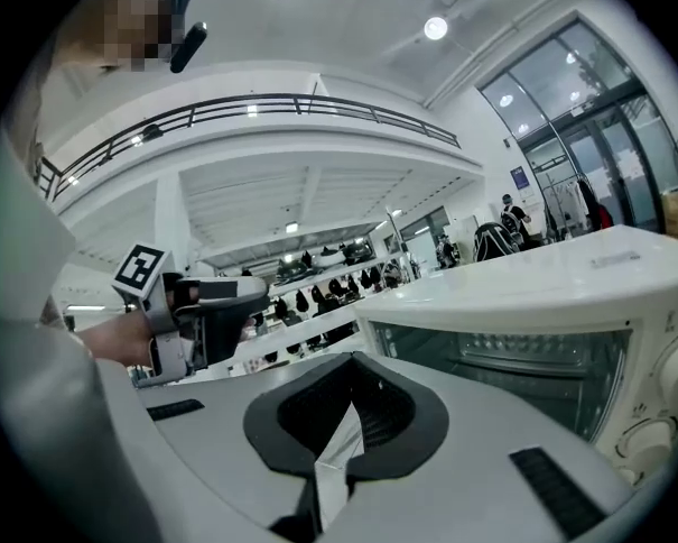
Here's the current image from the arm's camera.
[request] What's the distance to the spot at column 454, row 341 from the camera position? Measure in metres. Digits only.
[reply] 0.36
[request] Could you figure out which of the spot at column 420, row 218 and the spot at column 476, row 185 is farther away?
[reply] spot at column 420, row 218
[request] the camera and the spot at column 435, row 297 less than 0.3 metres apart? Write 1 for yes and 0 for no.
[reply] 1
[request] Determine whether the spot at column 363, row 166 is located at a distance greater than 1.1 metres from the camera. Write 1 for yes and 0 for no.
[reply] 1
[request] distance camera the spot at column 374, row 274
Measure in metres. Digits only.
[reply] 2.21
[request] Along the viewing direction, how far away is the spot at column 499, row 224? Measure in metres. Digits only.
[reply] 0.97
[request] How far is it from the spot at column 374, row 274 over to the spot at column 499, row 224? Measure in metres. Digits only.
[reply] 1.51
